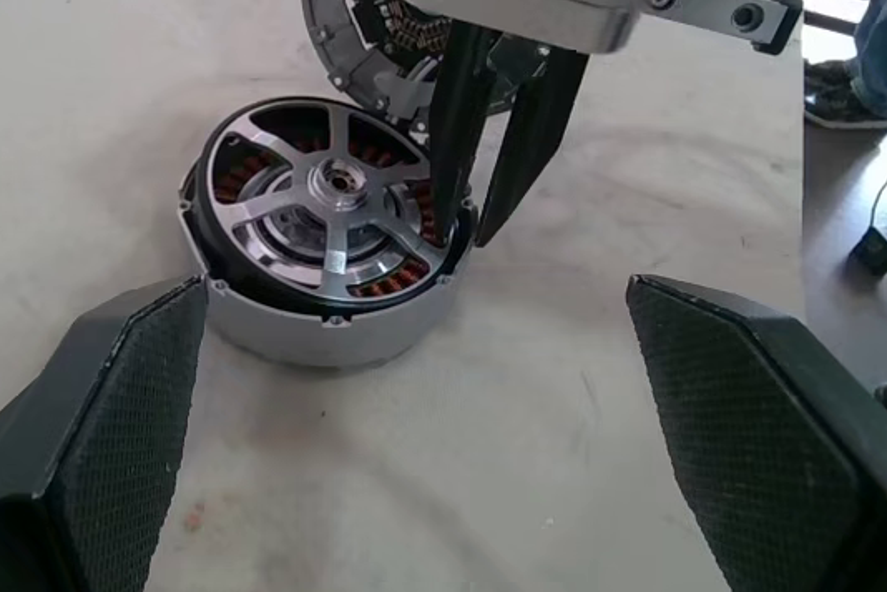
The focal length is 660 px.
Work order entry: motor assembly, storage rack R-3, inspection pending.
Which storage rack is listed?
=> R-3
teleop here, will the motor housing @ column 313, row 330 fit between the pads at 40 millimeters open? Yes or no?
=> No
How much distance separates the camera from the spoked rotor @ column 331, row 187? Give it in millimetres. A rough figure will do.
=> 198
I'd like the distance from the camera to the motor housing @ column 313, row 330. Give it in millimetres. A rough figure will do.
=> 179
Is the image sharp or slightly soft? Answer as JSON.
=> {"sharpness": "slightly soft"}
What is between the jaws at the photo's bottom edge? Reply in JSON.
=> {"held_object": null}
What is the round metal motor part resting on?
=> A pale tabletop
